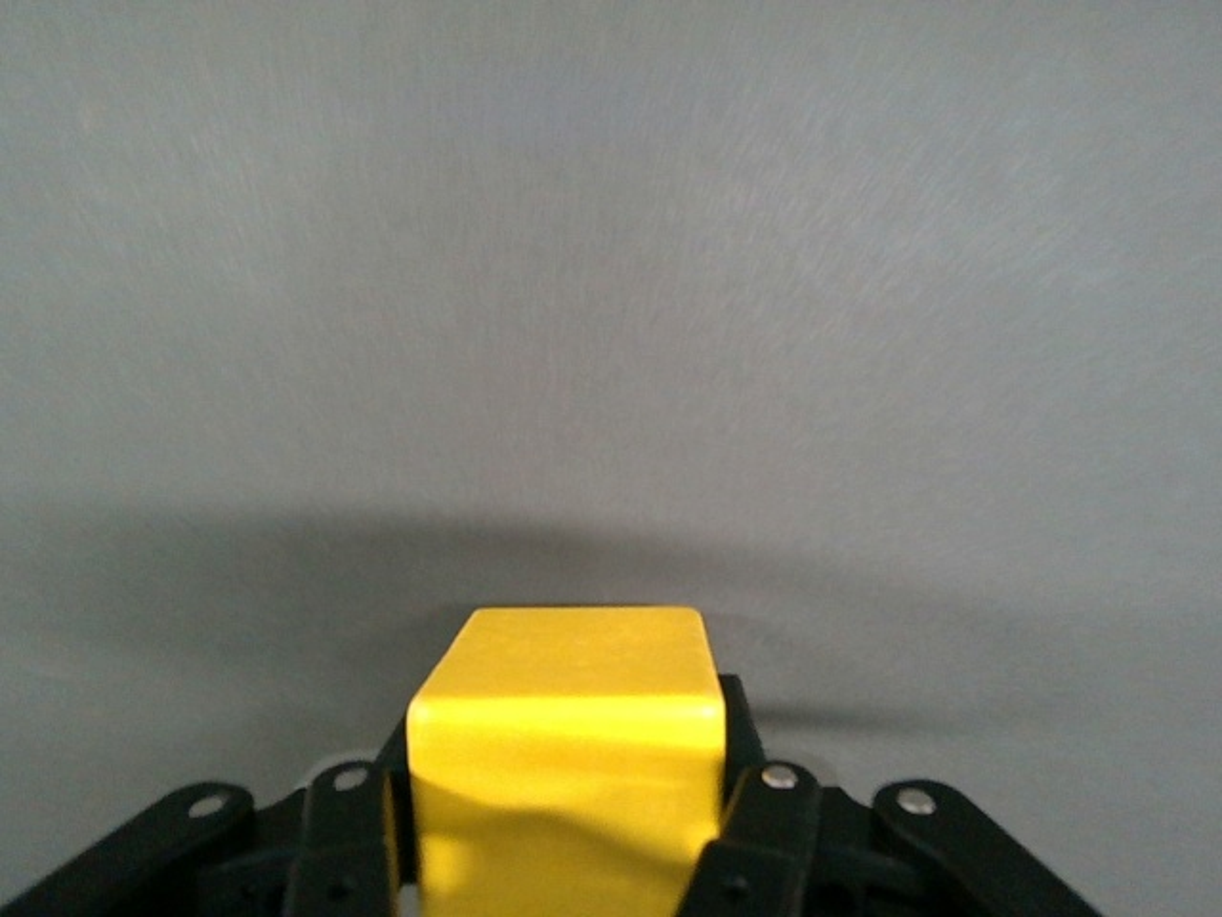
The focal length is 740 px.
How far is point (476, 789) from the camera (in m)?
0.113
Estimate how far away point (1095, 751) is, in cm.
18.4
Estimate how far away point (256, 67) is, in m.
0.167
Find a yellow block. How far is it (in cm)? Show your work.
Location: (566, 726)
Opposite edges: (409, 762), (722, 762)
Size in pixels = 722 - 409 = 313 px
Actual size ≈ 4.8 cm
Distance = focal length * actual size / size in pixels = 740 * 4.8 / 313 = 11.3 cm
